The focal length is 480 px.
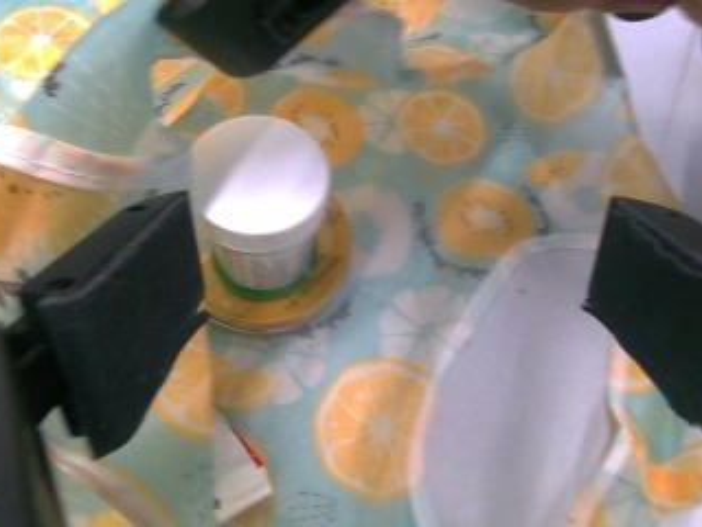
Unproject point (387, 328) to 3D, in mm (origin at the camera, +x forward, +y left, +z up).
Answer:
(201, -15, -27)

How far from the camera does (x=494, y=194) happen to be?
233mm

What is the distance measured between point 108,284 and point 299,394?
0.128 meters

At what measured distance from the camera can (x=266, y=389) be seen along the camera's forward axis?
0.186 meters

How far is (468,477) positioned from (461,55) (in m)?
0.174

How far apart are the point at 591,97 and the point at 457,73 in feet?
0.242

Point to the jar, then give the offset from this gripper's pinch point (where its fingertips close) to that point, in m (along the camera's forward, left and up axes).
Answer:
(262, 203), offset (0.024, 0.032, 0.012)

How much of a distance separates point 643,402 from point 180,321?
198mm

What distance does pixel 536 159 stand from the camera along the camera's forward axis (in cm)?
24.5

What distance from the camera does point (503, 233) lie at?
0.222 meters

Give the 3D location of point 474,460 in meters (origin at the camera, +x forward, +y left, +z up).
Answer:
(0.184, -0.049, -0.077)

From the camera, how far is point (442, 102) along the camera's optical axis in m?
0.255

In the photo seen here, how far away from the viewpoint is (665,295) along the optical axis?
0.077 m

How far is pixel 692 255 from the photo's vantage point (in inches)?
2.82

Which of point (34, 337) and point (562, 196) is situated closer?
point (34, 337)

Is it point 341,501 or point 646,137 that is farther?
point 646,137

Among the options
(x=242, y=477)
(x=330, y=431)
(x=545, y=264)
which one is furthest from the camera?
(x=545, y=264)

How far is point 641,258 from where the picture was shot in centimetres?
8.1
